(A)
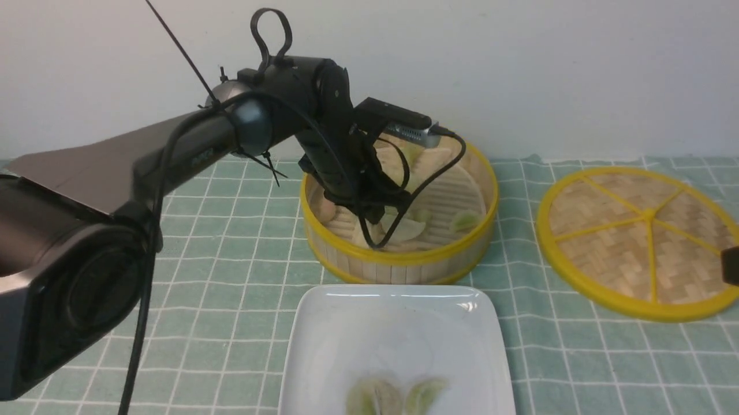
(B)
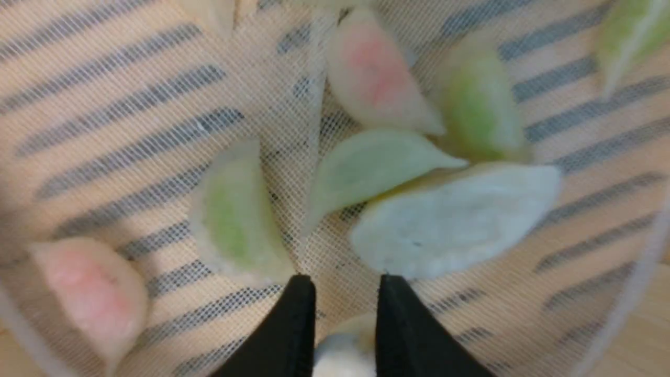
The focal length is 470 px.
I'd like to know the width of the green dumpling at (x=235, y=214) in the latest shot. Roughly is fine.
1 inch
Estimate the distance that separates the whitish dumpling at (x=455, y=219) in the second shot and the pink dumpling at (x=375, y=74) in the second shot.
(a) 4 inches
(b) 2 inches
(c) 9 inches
(b) 2 inches
